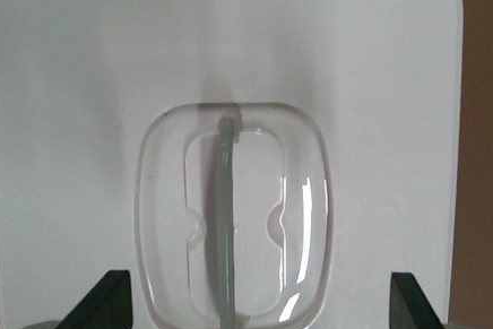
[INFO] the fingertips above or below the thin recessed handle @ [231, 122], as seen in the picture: below
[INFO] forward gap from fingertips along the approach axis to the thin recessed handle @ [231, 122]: 6 cm
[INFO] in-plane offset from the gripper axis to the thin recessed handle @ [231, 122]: left: 2 cm and up: 6 cm
